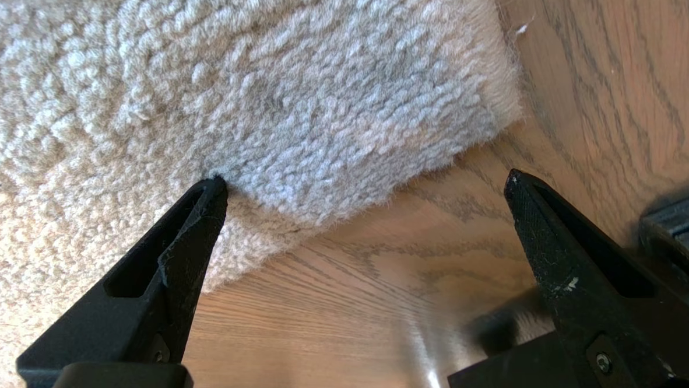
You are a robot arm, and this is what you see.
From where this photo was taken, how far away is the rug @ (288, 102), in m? Around 0.103 m.
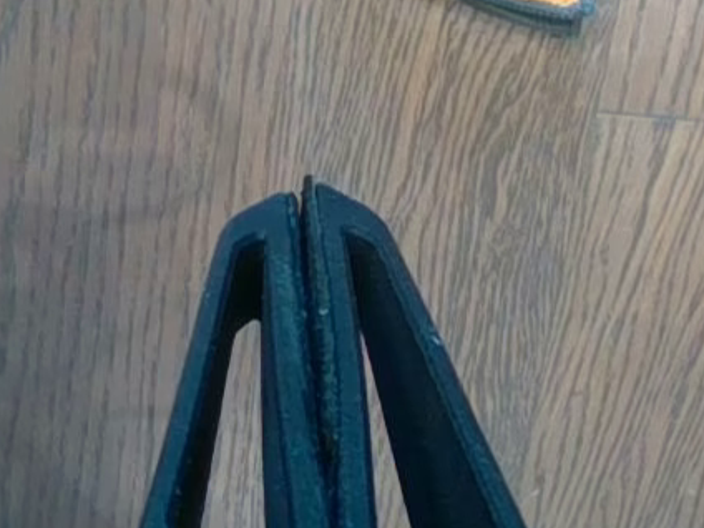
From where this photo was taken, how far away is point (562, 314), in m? Around 0.480 m.
